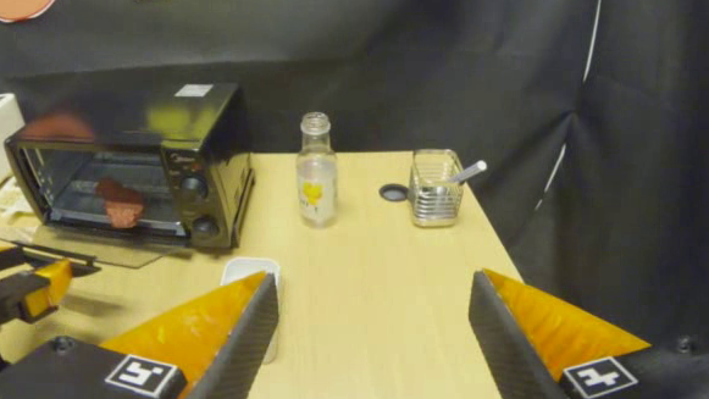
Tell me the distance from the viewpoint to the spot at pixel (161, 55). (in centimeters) Close to 72.5 centimeters.
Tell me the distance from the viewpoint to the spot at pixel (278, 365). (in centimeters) Close to 39.0 centimeters.
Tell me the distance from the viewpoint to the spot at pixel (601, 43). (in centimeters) Close to 68.9 centimeters.
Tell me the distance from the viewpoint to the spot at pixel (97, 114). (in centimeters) Close to 48.4 centimeters.
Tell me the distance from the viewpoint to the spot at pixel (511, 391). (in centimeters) Close to 9.2 centimeters.
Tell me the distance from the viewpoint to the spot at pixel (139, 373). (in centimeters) Close to 7.4 centimeters.
